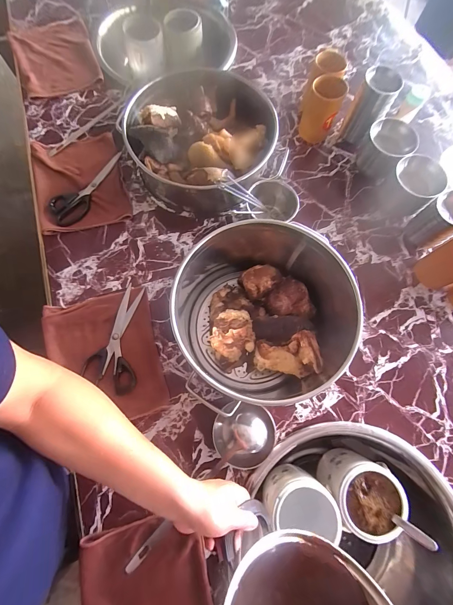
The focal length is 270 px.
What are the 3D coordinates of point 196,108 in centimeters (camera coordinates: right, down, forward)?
(-7.4, -47.6, 65.3)

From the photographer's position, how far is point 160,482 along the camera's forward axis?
1.118 feet

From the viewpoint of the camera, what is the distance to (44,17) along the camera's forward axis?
0.822 m

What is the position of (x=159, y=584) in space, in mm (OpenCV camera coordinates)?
(-115, 483, 455)

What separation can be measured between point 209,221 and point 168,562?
0.687 metres

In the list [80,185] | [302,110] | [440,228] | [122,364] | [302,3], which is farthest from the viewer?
[302,3]

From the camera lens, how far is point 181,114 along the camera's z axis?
2.131 feet

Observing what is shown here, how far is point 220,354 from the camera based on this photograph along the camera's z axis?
0.623 m

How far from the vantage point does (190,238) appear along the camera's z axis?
0.649m

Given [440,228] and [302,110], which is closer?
[440,228]

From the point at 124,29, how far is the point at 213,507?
121.7cm

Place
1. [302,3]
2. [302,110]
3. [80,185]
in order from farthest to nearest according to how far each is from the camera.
1. [302,3]
2. [302,110]
3. [80,185]

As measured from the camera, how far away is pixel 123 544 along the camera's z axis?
466mm

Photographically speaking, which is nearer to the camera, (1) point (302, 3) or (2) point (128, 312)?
(2) point (128, 312)

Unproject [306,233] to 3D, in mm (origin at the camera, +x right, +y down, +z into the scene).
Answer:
(167, -144, 552)

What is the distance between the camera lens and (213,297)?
2.342ft

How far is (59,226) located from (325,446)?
2.707ft

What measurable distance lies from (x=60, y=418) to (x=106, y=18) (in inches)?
43.84

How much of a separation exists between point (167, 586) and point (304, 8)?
1.658m

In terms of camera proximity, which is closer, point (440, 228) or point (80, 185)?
point (440, 228)

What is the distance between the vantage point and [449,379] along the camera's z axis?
573 millimetres

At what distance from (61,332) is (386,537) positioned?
0.745 metres

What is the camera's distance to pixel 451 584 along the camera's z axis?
48.5cm
